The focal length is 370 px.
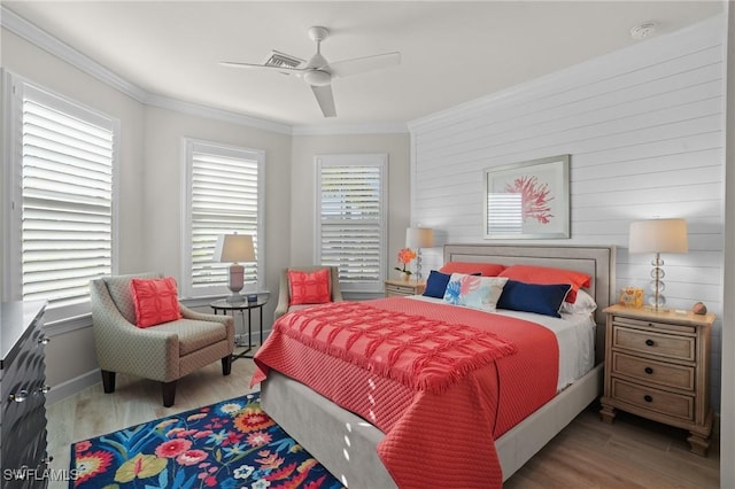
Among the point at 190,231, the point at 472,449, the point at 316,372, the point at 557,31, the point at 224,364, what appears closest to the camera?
the point at 472,449

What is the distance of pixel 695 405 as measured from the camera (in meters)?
2.34

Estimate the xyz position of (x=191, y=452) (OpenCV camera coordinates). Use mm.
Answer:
(-1092, 1291, 2291)

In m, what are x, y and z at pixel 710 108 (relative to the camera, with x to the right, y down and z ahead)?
(2.45, -0.97, 2.65)

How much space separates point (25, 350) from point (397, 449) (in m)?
1.46

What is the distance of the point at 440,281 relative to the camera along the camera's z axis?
11.8 feet

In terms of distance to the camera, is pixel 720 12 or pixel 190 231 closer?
pixel 720 12

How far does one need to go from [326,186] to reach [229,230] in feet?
4.60

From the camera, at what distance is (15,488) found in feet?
3.92

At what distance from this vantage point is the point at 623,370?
264cm

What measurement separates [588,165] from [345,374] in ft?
9.25

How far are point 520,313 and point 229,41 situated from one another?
10.2 feet

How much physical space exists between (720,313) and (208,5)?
4109 millimetres

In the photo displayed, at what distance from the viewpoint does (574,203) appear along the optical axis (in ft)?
11.2

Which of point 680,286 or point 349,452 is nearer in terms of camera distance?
point 349,452

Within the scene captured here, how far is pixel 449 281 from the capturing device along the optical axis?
341 centimetres

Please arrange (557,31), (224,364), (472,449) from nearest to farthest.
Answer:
(472,449) < (557,31) < (224,364)

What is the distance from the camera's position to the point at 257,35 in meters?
2.81

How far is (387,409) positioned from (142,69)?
3.61 metres

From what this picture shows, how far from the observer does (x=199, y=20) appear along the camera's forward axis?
8.62 ft

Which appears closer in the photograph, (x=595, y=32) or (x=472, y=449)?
(x=472, y=449)

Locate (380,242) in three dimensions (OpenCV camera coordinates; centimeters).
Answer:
(18, -2, 501)

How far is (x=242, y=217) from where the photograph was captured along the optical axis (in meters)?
4.73
